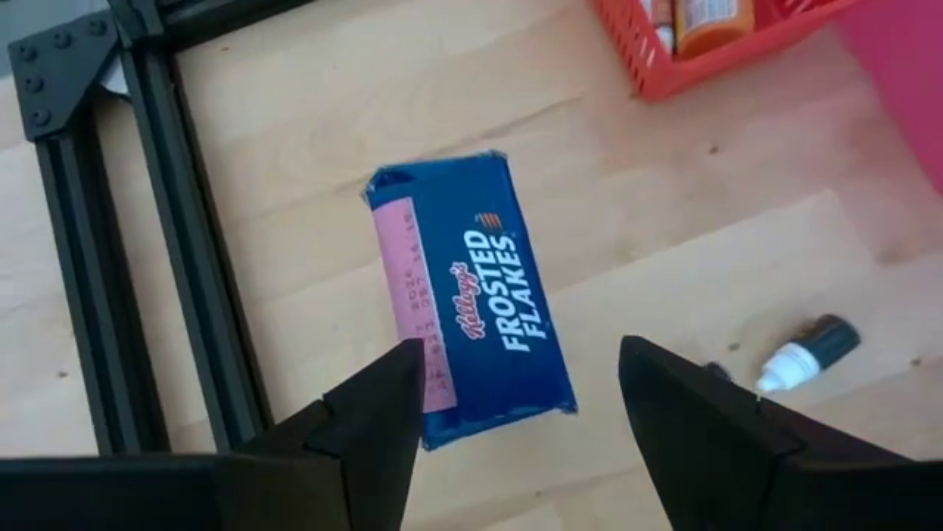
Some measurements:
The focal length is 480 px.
Operator: How much up-down offset separates the orange bottle from the TCP's approach line in the tool frame? Measure in mm. Roughly is fine.
Robot: The gripper's vertical error to the orange bottle, expressed in its own frame, is 89 millimetres up.
Operator: How much up-down offset separates the red basket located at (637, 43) from the TCP's approach line in the tool frame? Measure in mm. Roughly is fine.
Robot: The gripper's vertical error to the red basket, expressed in its own frame, is 79 millimetres up.
Operator: What's the z-distance of the red basket from the camera? Measure in mm. Roughly is fine.
Robot: From the viewpoint of this photo, the red basket is 217 millimetres away.
Operator: Relative to the hand, does the orange bottle fall on the left or right?
Robot: With respect to the fingers, the orange bottle is located on the right.
Operator: What distance separates the orange bottle from the camera? Measure in mm. Roughly is fine.
Robot: The orange bottle sits 221 millimetres from the camera.
Operator: Should the jaws be shifted right to match up with the red basket? (yes/no)
Robot: yes
